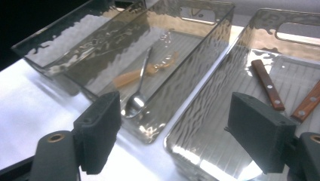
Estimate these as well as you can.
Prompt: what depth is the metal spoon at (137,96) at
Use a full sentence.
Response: The estimated depth of the metal spoon at (137,96) from the camera is 267 mm.

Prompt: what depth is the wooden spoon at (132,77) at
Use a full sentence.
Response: The estimated depth of the wooden spoon at (132,77) from the camera is 300 mm.

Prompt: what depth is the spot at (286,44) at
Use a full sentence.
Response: The estimated depth of the spot at (286,44) from the camera is 266 mm.

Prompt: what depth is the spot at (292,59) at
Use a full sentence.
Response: The estimated depth of the spot at (292,59) from the camera is 271 mm.

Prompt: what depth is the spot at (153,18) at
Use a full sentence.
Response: The estimated depth of the spot at (153,18) from the camera is 346 mm.

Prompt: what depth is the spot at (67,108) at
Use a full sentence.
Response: The estimated depth of the spot at (67,108) from the camera is 300 mm.

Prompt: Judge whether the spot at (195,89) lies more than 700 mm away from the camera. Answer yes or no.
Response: no

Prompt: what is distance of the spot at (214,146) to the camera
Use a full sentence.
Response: The image puts the spot at (214,146) at a depth of 207 mm.

